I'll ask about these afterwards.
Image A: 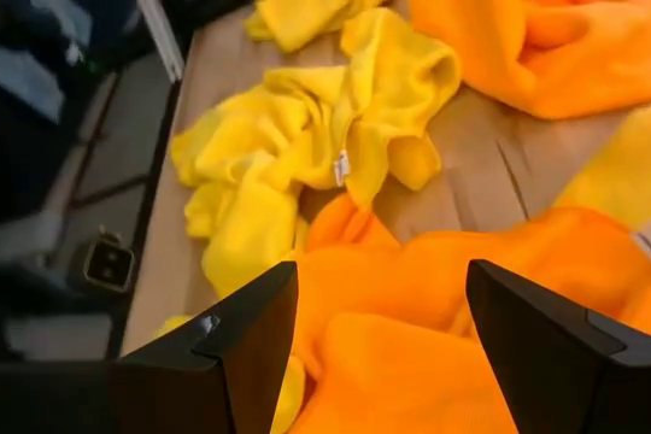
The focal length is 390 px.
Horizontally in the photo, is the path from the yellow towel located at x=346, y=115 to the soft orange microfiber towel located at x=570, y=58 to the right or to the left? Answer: right
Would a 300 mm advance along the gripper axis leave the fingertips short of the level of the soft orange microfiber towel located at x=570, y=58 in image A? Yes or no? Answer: no
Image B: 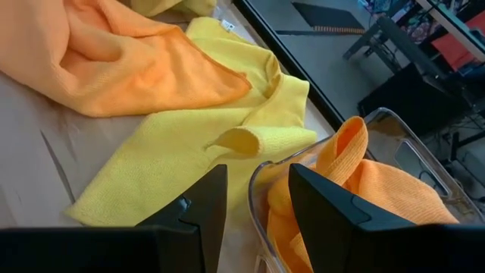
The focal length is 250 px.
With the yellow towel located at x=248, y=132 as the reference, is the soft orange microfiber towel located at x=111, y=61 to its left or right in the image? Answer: left
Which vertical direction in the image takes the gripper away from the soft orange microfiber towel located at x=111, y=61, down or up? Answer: down
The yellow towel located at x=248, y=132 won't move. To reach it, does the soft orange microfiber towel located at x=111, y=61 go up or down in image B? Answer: down
